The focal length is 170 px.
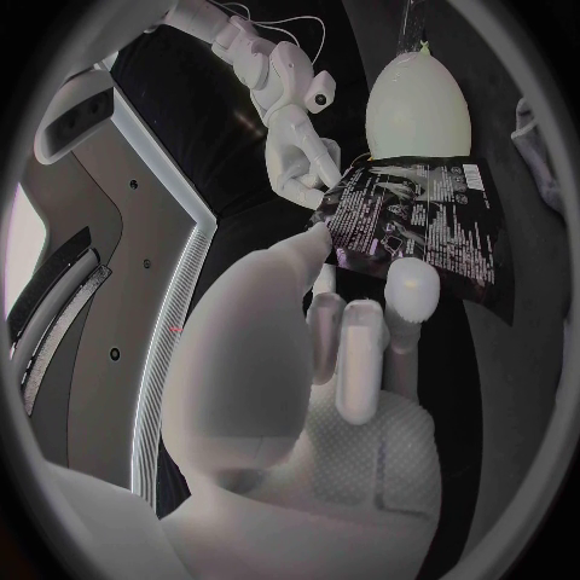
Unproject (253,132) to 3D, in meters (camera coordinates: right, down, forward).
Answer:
(-0.304, -0.979, 1.021)

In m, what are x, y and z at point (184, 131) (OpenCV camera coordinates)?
(-0.943, -1.116, 0.983)

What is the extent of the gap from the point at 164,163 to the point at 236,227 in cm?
91.5

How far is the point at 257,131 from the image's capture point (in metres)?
1.012

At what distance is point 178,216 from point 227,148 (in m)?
0.682

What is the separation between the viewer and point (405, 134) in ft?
0.434

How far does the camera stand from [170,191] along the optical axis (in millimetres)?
1185

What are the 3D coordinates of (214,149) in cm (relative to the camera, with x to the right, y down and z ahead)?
(-68.0, -98.9, 113.3)

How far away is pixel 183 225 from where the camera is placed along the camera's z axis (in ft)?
4.316

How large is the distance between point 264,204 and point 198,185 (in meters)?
0.795

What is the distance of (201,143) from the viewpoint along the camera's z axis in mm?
1087

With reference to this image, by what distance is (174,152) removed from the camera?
3.733 ft

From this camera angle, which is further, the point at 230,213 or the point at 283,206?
the point at 230,213

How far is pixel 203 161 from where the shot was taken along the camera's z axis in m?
1.223

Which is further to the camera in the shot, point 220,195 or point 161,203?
point 220,195

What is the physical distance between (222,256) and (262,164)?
0.717 metres

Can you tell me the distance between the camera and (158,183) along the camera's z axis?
3.510 feet

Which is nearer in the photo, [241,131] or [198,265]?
[241,131]

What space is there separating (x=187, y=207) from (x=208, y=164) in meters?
0.390

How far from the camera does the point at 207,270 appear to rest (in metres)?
1.399

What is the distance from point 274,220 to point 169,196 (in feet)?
3.441
